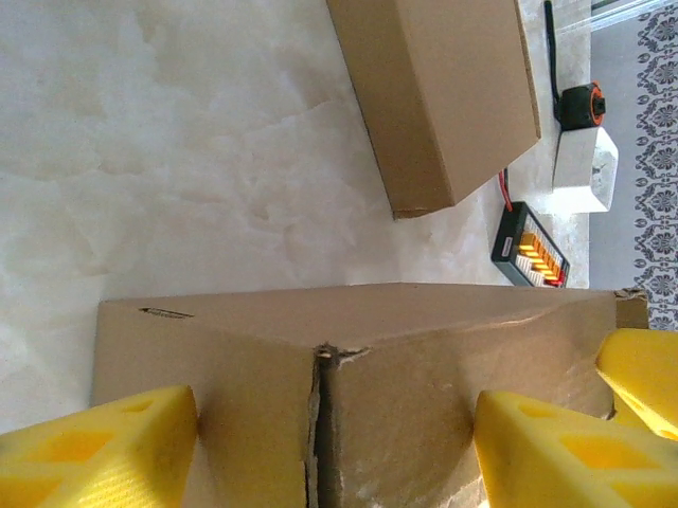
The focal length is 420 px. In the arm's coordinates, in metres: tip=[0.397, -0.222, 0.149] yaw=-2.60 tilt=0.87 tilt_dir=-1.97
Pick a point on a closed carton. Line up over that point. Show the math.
Closed carton: at (445, 95)
Going straight down, the gripper lands at: (335, 409)
Offset right in the picture ≈ 0.162 m
Offset up in the picture ≈ 0.138 m
Picture right, in the arm's axes = (cos(yaw), sin(yaw)) = (cos(-2.60), sin(-2.60)) = (-0.857, -0.516)
Picture up, in the arm's axes = (-sin(yaw), cos(yaw)) = (0.516, -0.857)
Move = offset right × picture right + offset up × picture up = 0.162 × (-0.857, -0.516) + 0.138 × (0.516, -0.857) = (-0.068, -0.202) m
Target = tip + move = (0.397, -0.222) + (-0.068, -0.202) = (0.329, -0.424) m
Distance to move = √((-0.068)² + (-0.202)²) = 0.213 m
Already lined up (within 0.02 m)? 0.213 ≥ 0.02, so no
